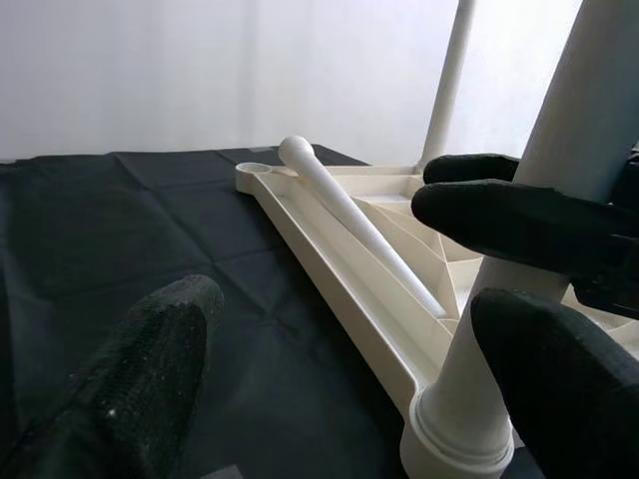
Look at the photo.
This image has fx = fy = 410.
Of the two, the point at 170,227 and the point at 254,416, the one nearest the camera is the point at 254,416.
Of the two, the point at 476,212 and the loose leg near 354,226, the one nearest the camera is the point at 476,212.
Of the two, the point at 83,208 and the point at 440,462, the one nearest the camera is the point at 440,462.
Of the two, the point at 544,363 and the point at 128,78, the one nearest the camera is the point at 544,363.
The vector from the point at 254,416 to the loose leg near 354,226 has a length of 20.7 centimetres.
